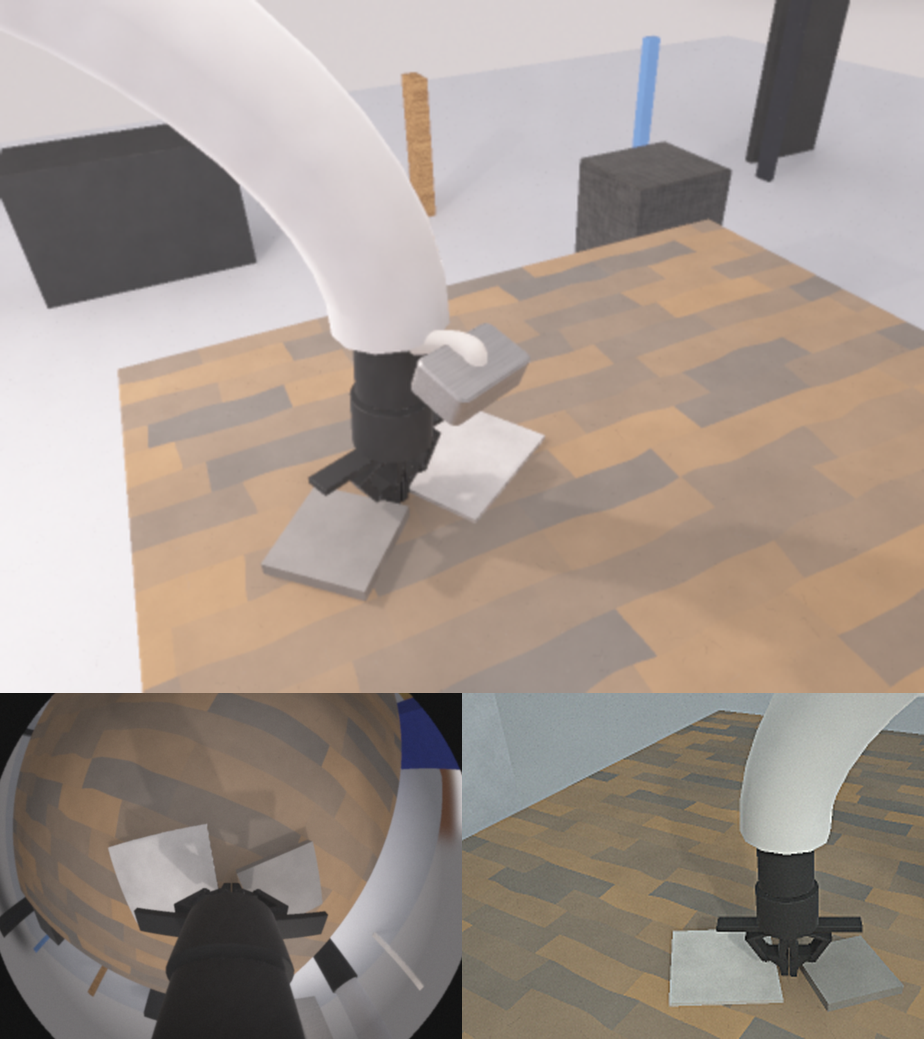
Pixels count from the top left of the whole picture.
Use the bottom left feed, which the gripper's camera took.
far object point (369, 893) vs the tile @ (165, 867): Point (369, 893).
deeper object, point (296, 814) vs point (381, 884): Point (381, 884).
range point (184, 835) to the tile @ (165, 867): 4 centimeters.
viewer distance to point (383, 798): 12 centimeters.
depth reading for point (344, 952): 152 centimeters.
measured distance point (381, 884) to point (344, 952): 107 centimeters.
